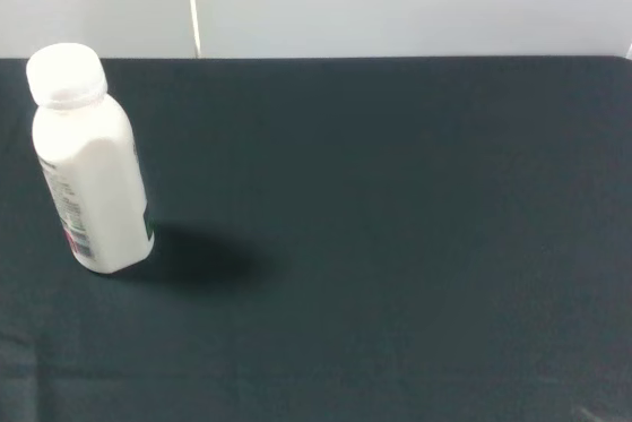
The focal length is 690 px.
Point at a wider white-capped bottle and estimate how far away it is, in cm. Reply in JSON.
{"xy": [91, 162], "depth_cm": 41.0}
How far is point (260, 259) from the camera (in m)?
0.49
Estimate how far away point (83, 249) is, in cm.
46.5
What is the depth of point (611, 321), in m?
0.46
